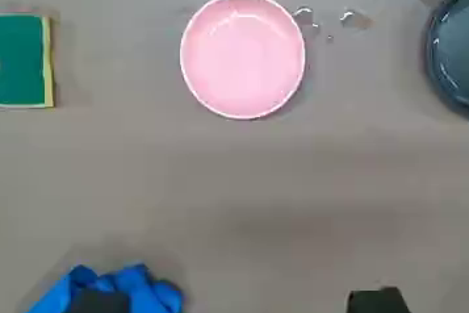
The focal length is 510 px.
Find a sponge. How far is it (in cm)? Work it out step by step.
Position in the image: (19, 61)
Opposite edges: (15, 13), (20, 106)
Apparent span = √((20 - 15)² + (106 - 13)²) = 93 px
Actual span ≈ 10.6 cm
Depth = focal length × actual span / apparent span = 510 × 10.6 / 93 = 58.1 cm
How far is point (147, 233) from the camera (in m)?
0.644
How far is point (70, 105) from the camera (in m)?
0.616
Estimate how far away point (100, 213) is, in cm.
64.0
